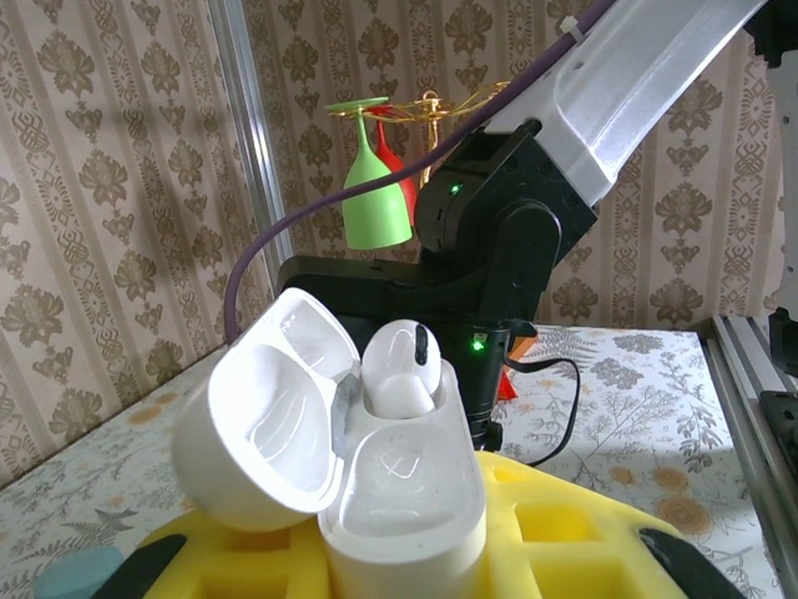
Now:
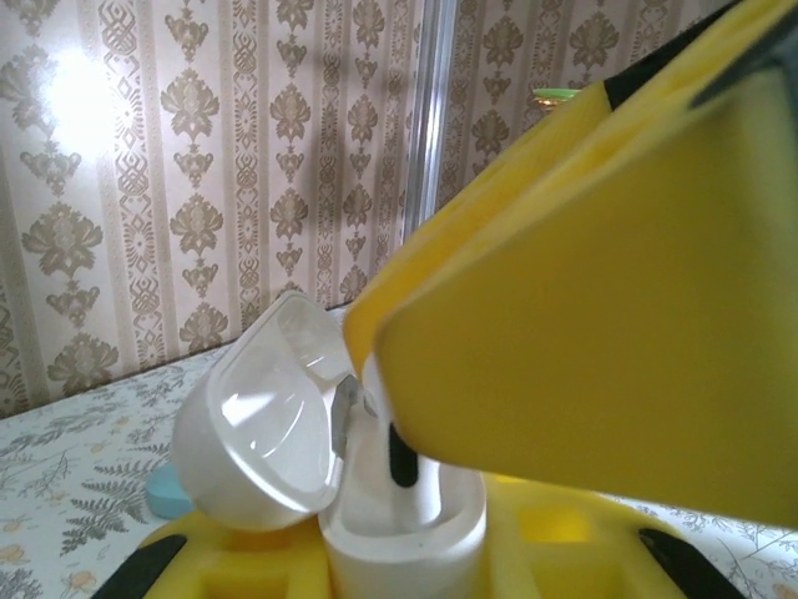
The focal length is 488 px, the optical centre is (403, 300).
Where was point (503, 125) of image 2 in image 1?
[324, 136]
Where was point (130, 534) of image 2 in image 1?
out of view
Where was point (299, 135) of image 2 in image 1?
[122, 196]
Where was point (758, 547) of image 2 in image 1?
[599, 443]
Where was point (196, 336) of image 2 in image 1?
[70, 423]
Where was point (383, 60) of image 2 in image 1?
[189, 102]
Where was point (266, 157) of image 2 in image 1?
[91, 228]
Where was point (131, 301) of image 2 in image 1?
out of view
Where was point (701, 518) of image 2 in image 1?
[555, 436]
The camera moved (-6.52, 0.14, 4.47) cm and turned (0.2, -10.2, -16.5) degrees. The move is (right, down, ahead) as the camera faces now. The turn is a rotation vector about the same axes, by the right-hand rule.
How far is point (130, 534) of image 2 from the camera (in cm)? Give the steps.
Same point in image 1: out of view, so can't triangulate
Estimated depth: about 34.8 cm
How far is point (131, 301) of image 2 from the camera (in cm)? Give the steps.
Same point in image 1: out of view, so can't triangulate
Estimated depth: about 54.0 cm
